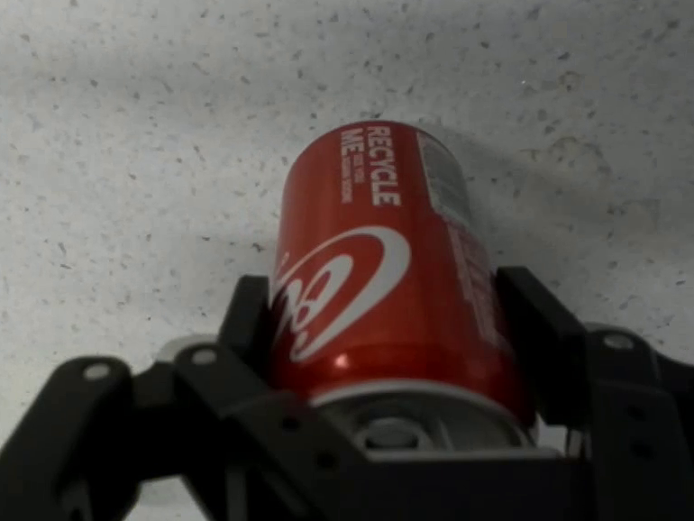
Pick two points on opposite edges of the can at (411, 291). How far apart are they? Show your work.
True span ~ 5.2 cm
Endpoints: (275, 332), (489, 269)
Apparent span = sqrt((489 - 275)**2 + (332 - 269)**2) = 223 px
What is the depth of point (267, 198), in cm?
23.0
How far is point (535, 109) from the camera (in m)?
0.201
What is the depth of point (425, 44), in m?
0.194
